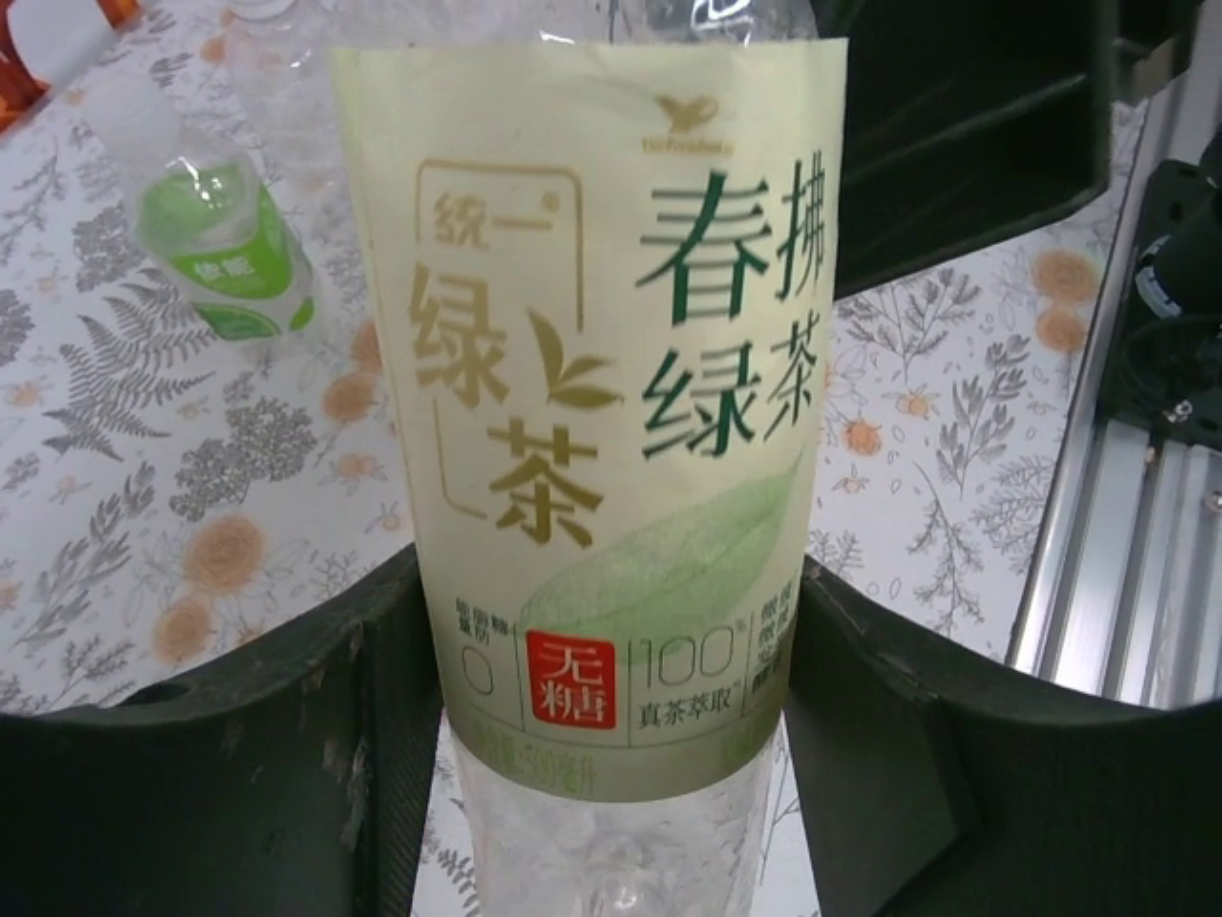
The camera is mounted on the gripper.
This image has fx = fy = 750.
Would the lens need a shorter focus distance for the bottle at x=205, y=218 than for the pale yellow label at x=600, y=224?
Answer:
No
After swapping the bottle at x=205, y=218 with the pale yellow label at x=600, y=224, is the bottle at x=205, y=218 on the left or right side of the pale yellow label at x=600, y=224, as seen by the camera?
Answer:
Right
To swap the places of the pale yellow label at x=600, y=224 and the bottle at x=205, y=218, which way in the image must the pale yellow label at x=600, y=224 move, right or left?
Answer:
Left
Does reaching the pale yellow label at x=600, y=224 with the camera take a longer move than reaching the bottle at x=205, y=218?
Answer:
No
